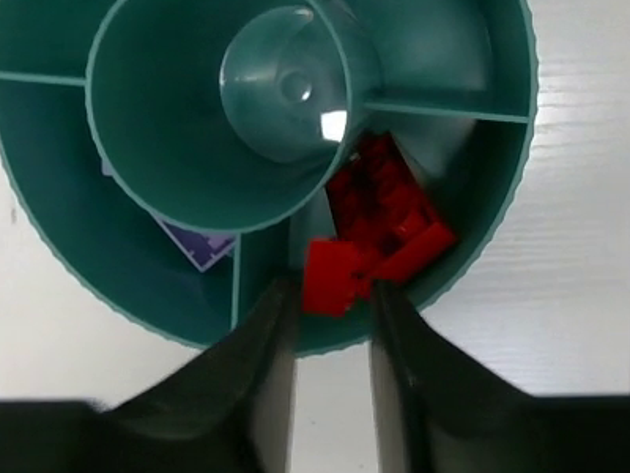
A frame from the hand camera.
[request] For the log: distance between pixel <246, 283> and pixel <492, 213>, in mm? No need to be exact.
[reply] approx. 73 millimeters
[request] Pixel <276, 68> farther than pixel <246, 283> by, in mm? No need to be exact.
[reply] approx. 40 millimeters
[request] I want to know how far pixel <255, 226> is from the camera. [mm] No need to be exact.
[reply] approx. 145 millimeters
